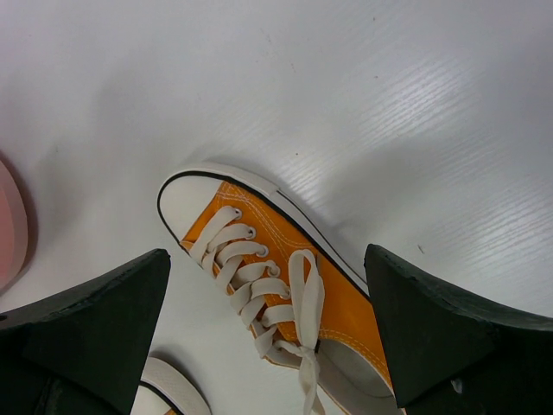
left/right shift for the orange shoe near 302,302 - Right 2.1 centimetres.
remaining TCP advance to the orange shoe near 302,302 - 1.4 centimetres.
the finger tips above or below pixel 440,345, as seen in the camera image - Above.
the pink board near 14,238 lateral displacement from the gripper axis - Left 27.7 centimetres.
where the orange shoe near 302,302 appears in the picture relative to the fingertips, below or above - Below.
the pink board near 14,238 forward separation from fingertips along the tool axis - 13.0 centimetres.
